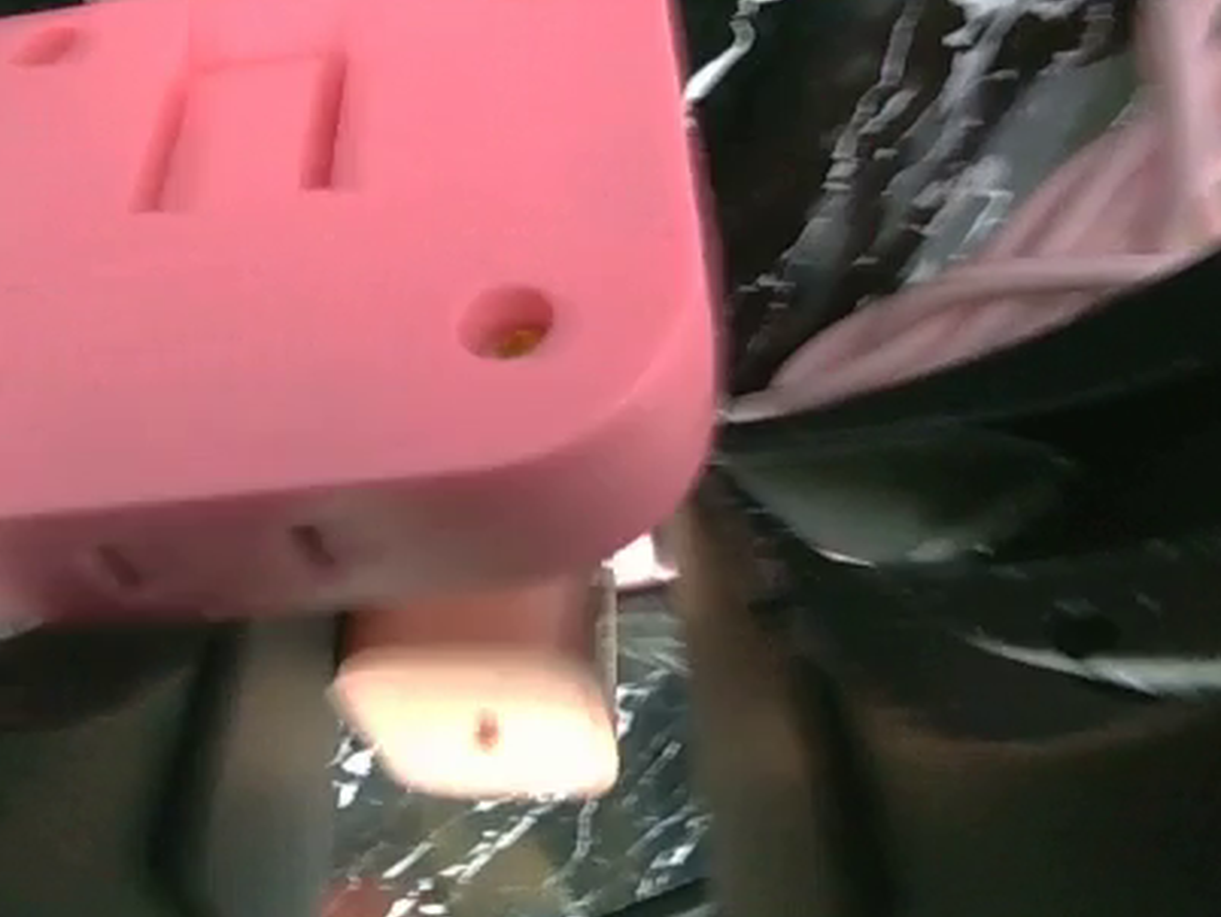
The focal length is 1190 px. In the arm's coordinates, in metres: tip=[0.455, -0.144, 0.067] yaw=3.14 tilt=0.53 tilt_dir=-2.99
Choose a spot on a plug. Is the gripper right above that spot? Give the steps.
Plug: pixel (274, 286)
Spot straight below the gripper: (353, 222)
Error right in the picture ≈ -0.031 m
Error up in the picture ≈ 0.063 m, ignoring height (the point only appears below the landing spot because of the viewpoint)
Picture right, in the arm's axes = (cos(yaw), sin(yaw)) = (cos(3.14), sin(3.14)) = (-1.000, 0.002)
Picture up, in the arm's axes = (-sin(yaw), cos(yaw)) = (-0.002, -1.000)
Move = error right × picture right + error up × picture up = -0.031 × (-1.000, 0.002) + 0.063 × (-0.002, -1.000) = (0.031, -0.063) m
Goal = tip + move = (0.455, -0.144) + (0.031, -0.063) = (0.486, -0.207) m
Length of the move = √(0.031² + (-0.063)²) = 0.070 m
Lined up (within 0.02 m)? 0.070 ≥ 0.02, so no
